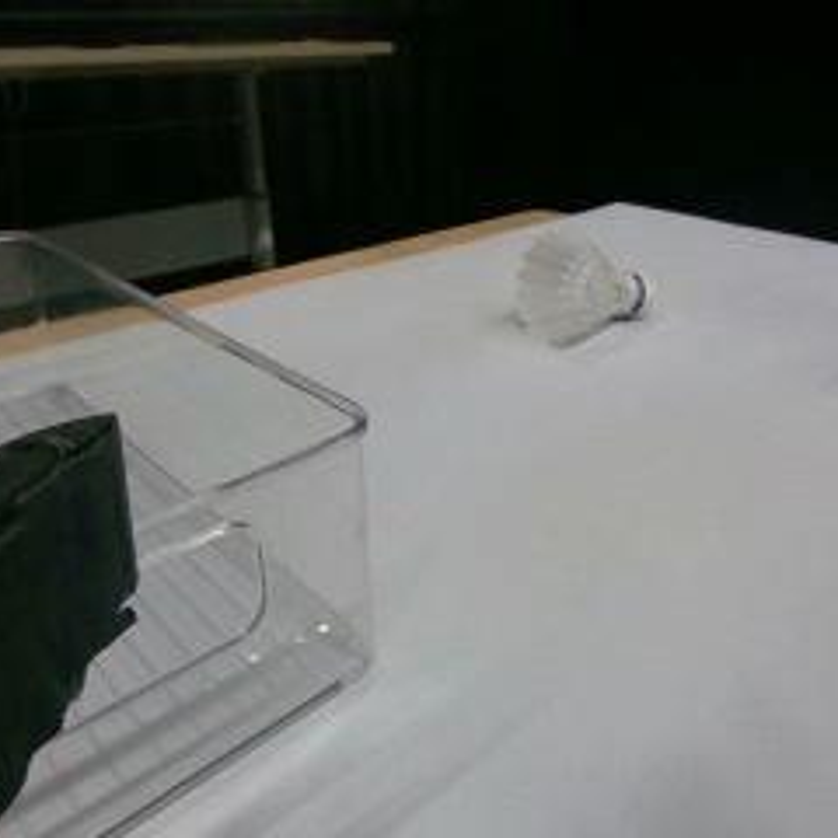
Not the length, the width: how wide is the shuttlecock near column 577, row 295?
6 centimeters
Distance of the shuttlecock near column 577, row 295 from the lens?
44 centimeters
